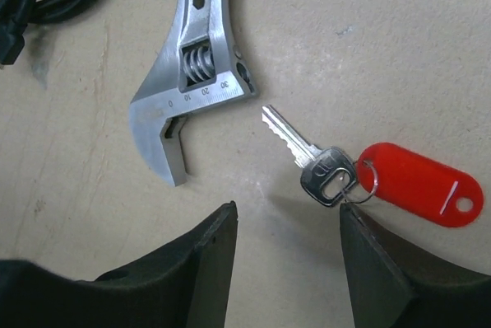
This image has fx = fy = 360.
1. To separate the red tag at pixel [419, 185] from the wrench at pixel [185, 84] by inserting the gripper between them, on which side of the red tag at pixel [419, 185] does it enter in the image, left or right?
Left
2. Suppose the red tag at pixel [419, 185] slid a tiny bit left within the picture. Would its on-screen distance from the wrench at pixel [185, 84] grow?
No
3. Which is nearer to bumping into the bottom border of the picture: the red tag at pixel [419, 185] or the wrench at pixel [185, 84]?
The red tag
